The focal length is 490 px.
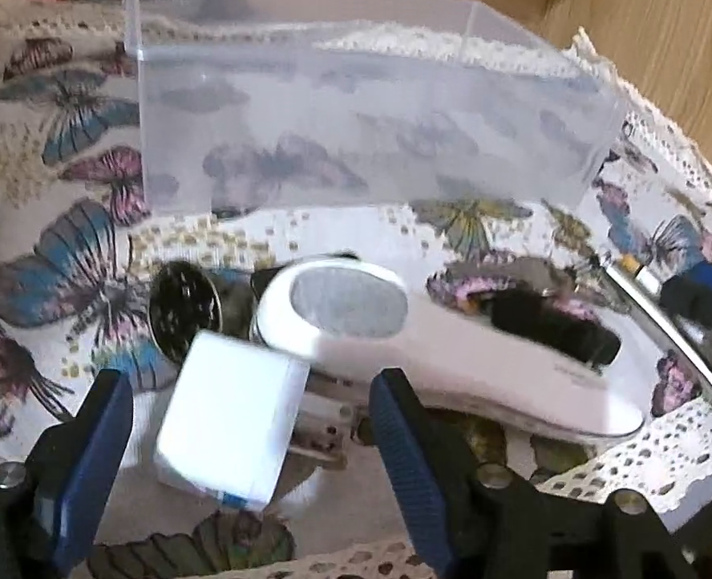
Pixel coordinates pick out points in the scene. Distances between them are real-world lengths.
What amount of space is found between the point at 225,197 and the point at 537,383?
0.457 ft

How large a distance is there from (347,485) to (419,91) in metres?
0.147

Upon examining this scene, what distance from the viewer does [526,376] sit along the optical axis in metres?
0.149

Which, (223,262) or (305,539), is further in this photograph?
(223,262)

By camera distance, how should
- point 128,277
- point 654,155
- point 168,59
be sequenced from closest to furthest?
point 168,59, point 128,277, point 654,155

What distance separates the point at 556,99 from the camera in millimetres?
217

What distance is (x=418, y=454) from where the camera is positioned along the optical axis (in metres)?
0.086

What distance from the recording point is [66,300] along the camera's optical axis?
14.8 centimetres

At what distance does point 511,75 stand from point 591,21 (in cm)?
38.6

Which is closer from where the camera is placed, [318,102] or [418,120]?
[318,102]

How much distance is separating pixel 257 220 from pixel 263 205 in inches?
0.39

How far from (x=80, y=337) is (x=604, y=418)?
0.180 m

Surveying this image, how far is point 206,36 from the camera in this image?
304 mm

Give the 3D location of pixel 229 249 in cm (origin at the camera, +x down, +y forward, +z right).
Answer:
(-1.6, 18.5, -4.8)

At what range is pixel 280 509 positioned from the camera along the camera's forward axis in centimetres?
12.3

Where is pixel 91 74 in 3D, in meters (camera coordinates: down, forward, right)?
(-0.132, 0.249, -0.157)

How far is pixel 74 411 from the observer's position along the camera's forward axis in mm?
123

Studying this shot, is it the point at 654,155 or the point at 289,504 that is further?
the point at 654,155

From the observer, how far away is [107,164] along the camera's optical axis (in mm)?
200

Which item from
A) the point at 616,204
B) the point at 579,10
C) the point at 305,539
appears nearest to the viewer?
the point at 305,539

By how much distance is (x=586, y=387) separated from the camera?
0.155 m

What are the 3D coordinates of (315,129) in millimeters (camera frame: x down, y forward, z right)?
(-62, 185, -15)
